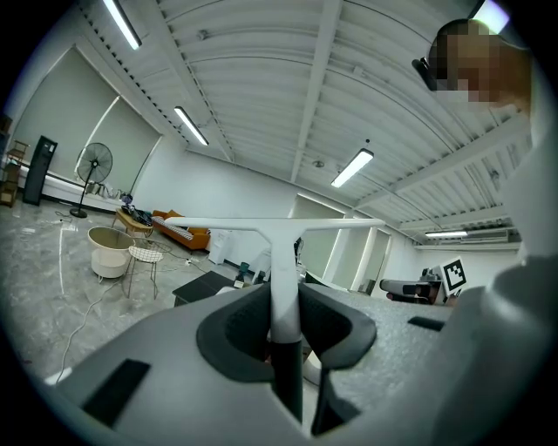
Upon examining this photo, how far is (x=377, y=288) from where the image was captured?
329.4cm

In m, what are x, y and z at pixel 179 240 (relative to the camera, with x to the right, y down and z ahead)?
(-2.386, 0.480, 2.616)

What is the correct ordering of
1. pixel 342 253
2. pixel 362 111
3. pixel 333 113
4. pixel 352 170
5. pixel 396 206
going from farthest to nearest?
pixel 342 253 → pixel 396 206 → pixel 352 170 → pixel 333 113 → pixel 362 111

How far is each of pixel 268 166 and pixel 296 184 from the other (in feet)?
2.92

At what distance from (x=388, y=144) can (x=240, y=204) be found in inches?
130.75

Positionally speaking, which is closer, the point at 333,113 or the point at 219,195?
the point at 333,113

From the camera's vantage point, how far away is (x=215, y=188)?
341.6cm

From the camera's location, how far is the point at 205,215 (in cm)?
330.3

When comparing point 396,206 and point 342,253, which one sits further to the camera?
point 342,253

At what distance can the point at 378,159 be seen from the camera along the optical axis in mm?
1645

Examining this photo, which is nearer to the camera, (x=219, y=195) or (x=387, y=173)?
(x=387, y=173)

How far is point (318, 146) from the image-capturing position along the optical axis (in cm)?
199.3

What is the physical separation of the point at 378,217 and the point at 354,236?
89.1 centimetres

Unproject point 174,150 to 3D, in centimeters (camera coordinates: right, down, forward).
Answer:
(-328.0, -217.9, 311.8)

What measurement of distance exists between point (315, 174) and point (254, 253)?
242.0 cm

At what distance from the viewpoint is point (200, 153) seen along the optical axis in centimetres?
353.5

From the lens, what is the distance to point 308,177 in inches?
123.13

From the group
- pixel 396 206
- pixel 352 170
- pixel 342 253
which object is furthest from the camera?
pixel 342 253

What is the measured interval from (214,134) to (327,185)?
2.85 metres

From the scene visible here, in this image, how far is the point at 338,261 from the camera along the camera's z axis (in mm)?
3306

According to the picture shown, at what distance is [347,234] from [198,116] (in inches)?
181.19

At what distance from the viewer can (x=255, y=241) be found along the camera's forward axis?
10.803 feet

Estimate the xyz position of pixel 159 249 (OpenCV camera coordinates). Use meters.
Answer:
(-2.401, 0.580, 2.033)
